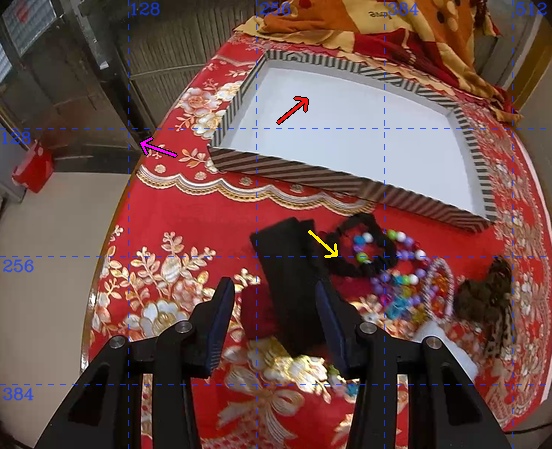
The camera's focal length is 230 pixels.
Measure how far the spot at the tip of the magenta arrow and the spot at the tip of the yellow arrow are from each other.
55.0 inches
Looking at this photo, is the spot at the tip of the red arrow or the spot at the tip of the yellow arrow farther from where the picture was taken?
the spot at the tip of the red arrow
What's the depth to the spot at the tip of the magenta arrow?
45.3 inches
